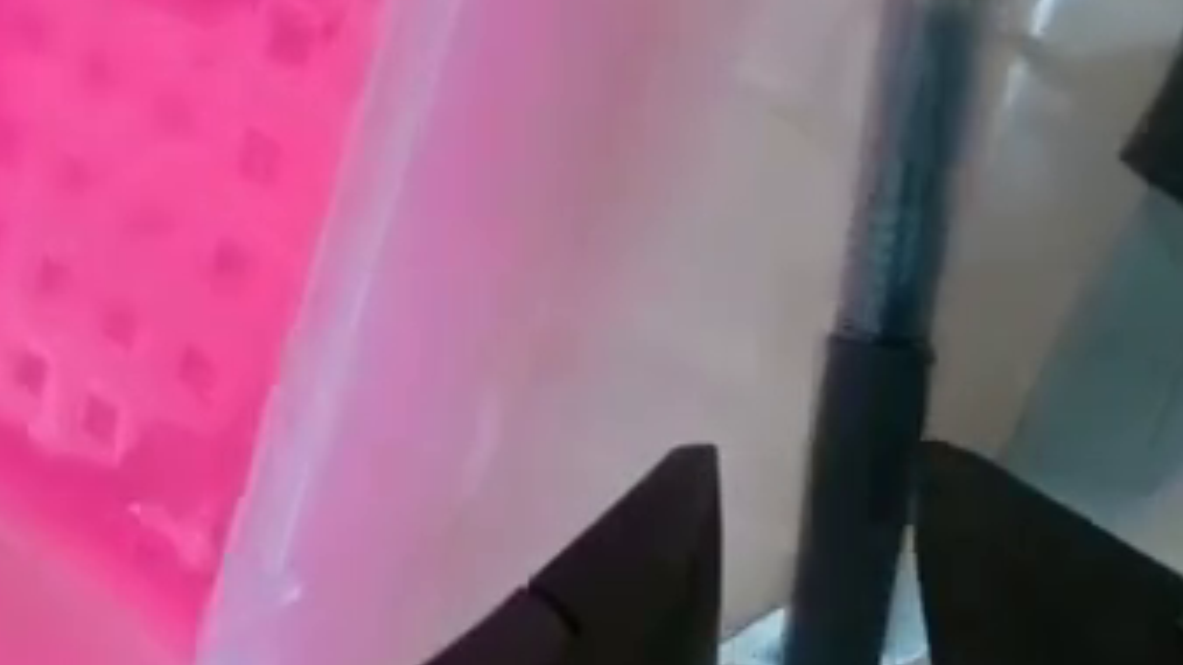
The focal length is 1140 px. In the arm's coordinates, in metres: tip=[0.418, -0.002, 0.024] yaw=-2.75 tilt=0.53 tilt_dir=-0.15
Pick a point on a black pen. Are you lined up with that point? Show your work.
Black pen: pixel (866, 428)
Going straight down, the gripper lands at: (843, 469)
Gap right in the image ≈ 0.002 m
Gap up in the image ≈ 0.005 m
Image right, in the arm's axes = (cos(yaw), sin(yaw)) = (cos(-2.75), sin(-2.75)) = (-0.924, -0.382)
Image up, in the arm's axes = (-sin(yaw), cos(yaw)) = (0.382, -0.924)
Move = gap right * image right + gap up * image up = 0.002 * (-0.924, -0.382) + 0.005 * (0.382, -0.924) = (0.000, -0.005) m
Target = tip + move = (0.418, -0.002) + (0.000, -0.005) = (0.418, -0.007) m
Distance to move = sqrt(0.000^2 + (-0.005)^2) = 0.005 m
Lined up (within 0.02 m)? 0.005 < 0.02, so yes
